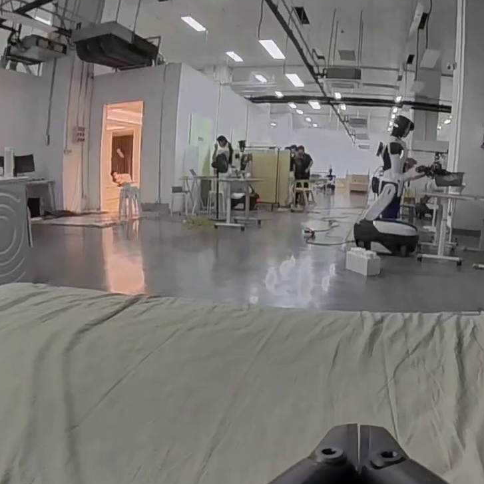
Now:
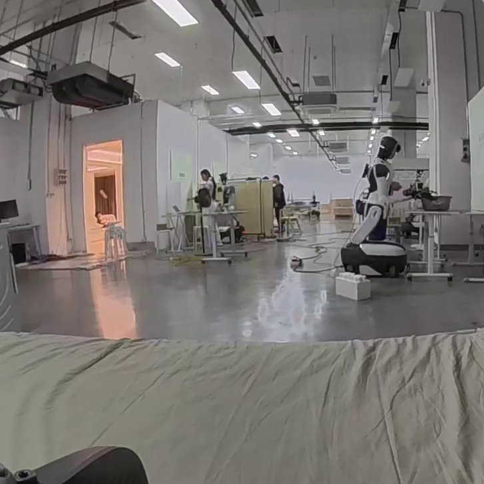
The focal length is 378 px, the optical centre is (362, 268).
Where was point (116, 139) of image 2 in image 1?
[137, 100]
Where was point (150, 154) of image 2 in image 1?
[170, 116]
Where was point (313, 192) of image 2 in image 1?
[331, 165]
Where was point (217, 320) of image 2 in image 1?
[224, 285]
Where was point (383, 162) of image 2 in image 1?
[397, 140]
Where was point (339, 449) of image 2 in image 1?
[344, 408]
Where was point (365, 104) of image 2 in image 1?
[389, 82]
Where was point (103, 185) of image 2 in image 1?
[120, 144]
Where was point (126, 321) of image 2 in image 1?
[135, 280]
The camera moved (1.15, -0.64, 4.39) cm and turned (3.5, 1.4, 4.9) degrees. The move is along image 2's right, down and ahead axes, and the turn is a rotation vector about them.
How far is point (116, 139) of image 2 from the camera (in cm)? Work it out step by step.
Same point in image 1: (137, 100)
Lens distortion: too large to triangulate
Estimated depth ≈ 612.9 cm
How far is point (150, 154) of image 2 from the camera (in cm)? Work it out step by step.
Same point in image 1: (170, 116)
Lens distortion: too large to triangulate
Estimated depth ≈ 621.5 cm
